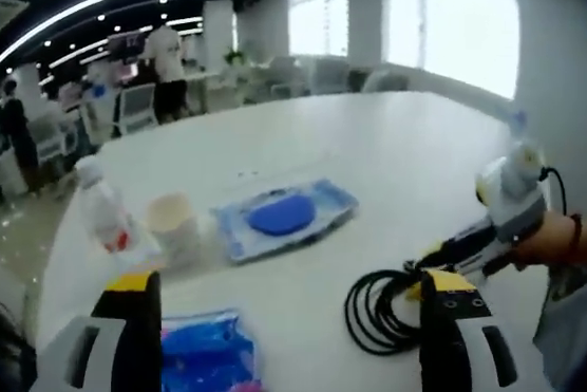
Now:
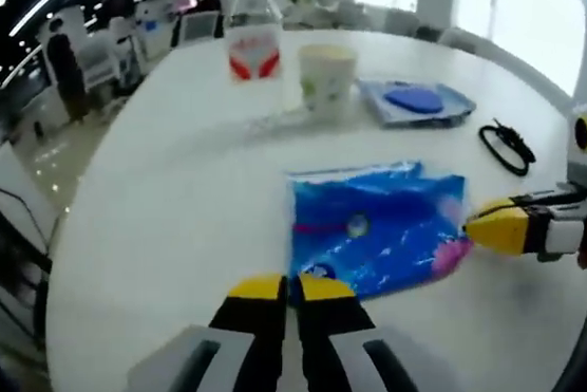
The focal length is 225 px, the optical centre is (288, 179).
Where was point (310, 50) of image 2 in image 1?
[160, 208]
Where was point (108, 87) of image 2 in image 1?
[59, 161]
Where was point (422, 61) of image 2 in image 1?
[327, 134]
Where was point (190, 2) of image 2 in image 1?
[131, 71]
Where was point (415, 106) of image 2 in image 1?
[272, 230]
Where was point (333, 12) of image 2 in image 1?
[267, 69]
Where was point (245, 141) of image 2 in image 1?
hidden
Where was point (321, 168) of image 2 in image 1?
[172, 315]
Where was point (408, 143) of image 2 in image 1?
[252, 280]
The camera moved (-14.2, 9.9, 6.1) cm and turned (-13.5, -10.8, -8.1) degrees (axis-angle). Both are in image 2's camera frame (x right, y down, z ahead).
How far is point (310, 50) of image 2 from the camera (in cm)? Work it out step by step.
Match in image 1: (160, 208)
Lens distortion: too large to triangulate
Depth by eye ≈ 22.3 cm
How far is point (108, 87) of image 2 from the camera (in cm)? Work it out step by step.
Match in image 1: (59, 161)
Lens distortion: too large to triangulate
Depth by eye ≈ 172.5 cm
